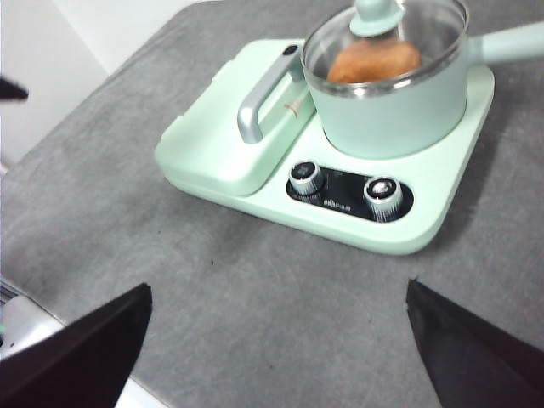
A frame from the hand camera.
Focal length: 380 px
<question>Does dragging the lid at (384, 35) rightward take it away from the middle of the image?</question>
<answer>yes</answer>
<question>If you stood where the camera is, facing the same way, which way, right or left, would you turn your head to look straight at the potato at (373, 59)?</question>
<answer>right</answer>
